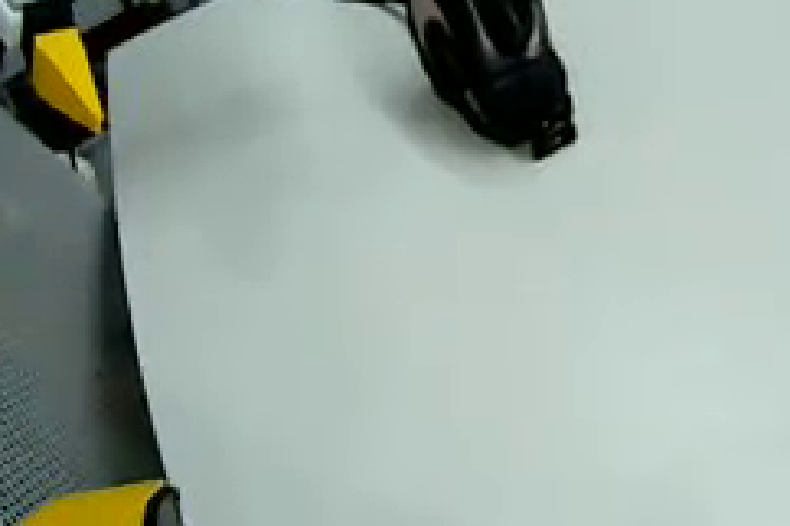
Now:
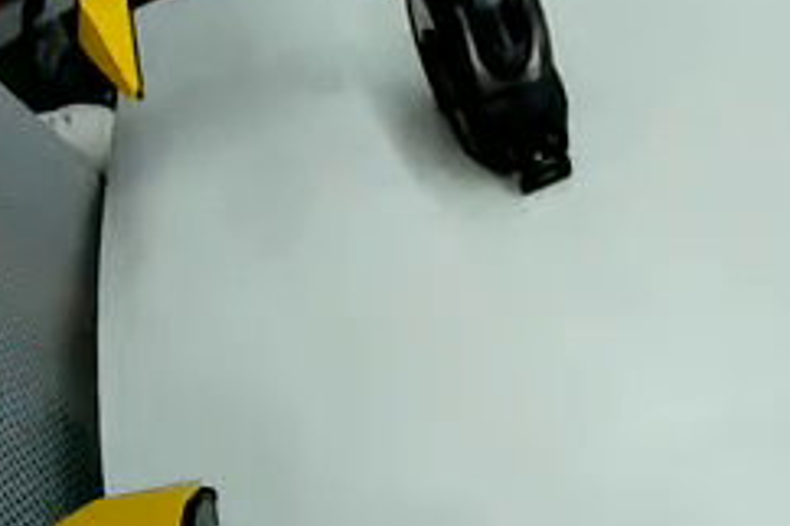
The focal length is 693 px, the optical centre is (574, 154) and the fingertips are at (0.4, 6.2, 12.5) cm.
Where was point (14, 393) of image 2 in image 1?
[55, 411]
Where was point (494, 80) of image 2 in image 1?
[501, 57]
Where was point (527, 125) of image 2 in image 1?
[532, 97]
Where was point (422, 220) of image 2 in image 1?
[438, 196]
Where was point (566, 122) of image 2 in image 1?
[568, 91]
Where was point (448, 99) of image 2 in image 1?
[455, 84]
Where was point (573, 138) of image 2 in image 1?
[574, 106]
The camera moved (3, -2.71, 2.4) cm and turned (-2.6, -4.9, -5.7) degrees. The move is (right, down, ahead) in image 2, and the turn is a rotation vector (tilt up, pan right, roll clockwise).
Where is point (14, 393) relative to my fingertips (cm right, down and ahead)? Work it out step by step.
In image 1: (55, 411)
Lens distortion: too large to triangulate
Estimated depth ≈ 19.4 cm
Right of the camera ≈ -22.0 cm
Down from the camera ≈ 9.4 cm
Offset = (right, down, depth) − fingertips = (-22.0, 9.4, 19.4) − (0.4, 6.2, 12.5) = (-22.4, 3.2, 6.9) cm
Would closing now pinch that exact spot? no
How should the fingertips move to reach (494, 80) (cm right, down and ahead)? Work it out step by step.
In image 1: (501, 57)
Lens distortion: small
Without the rotation = (501, 57) rotated by (2.6, 4.9, 5.7) degrees = (572, 21)
Parallax in x = 572 − 494 = 78 px
Pixels from centre = 572 − 574 = -2 px
Depth = (focal length × move right − pixels from centre × move ahead) / parallax = (693 × 3 − (-2) × 2.4) / 78 = (2079 − (-4.8)) / 78 = 2083.8 / 78 = 26.7 cm
Right of the camera = (x − centre x) × depth / focal length = (494 − 574) × 26.7 / 693 = -3.1 cm
Down from the camera = (y − centre y) × depth / focal length = (80 − 154) × 26.7 / 693 = -2.9 cm
Offset = (right, down, depth) − fingertips = (-3.1, -2.9, 26.7) − (0.4, 6.2, 12.5) = (-3.5, -9.1, 14.2) cm
Would closing now pinch that exact spot? no
